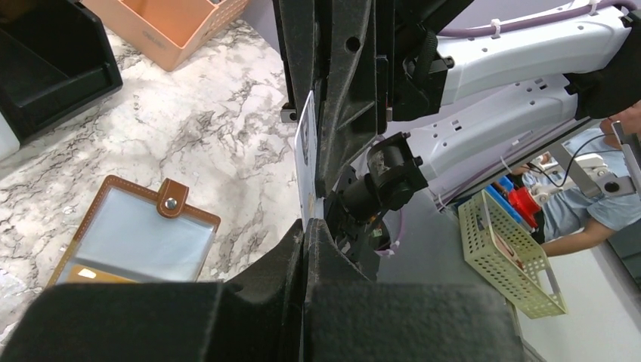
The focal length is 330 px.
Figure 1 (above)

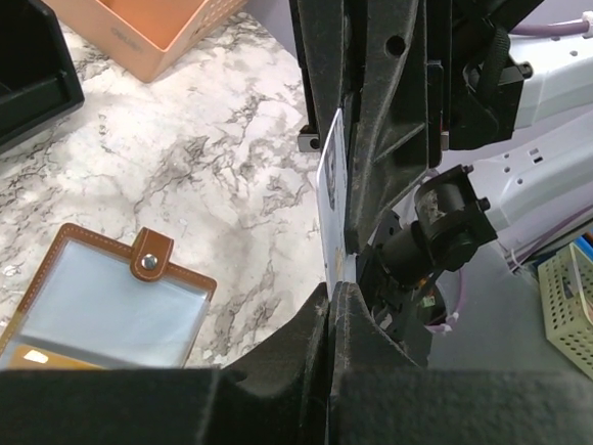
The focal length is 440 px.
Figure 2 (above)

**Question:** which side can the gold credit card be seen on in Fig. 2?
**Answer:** left

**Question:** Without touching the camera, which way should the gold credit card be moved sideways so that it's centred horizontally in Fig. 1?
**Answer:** right

